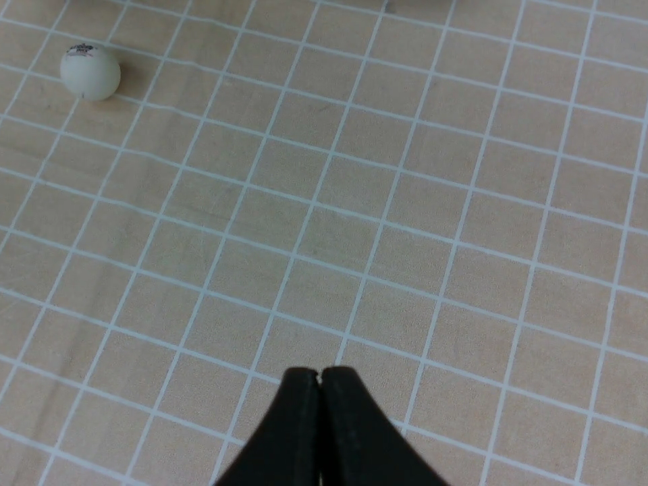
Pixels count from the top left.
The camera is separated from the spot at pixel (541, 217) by 0.40 m.
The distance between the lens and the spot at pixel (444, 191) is 0.41 m.
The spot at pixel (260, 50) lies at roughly 0.45 m from the camera.
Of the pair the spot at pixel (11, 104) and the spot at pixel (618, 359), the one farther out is the spot at pixel (11, 104).
